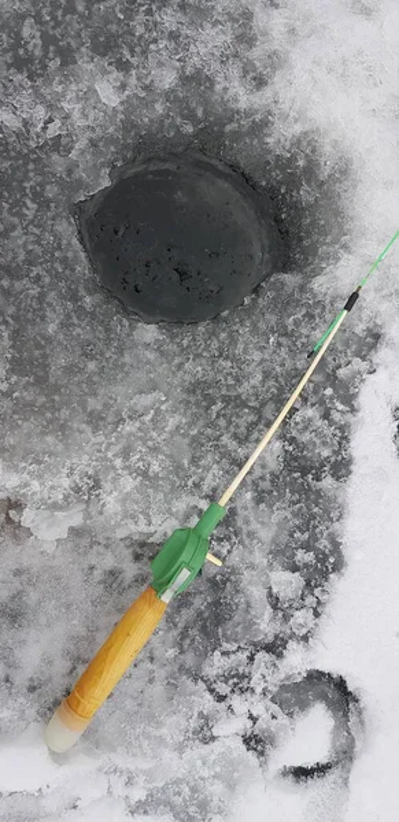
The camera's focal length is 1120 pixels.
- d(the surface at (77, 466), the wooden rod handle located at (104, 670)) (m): 0.144
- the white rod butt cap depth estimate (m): 0.747
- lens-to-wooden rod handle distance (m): 0.730
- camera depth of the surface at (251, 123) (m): 0.794
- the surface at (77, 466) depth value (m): 0.788
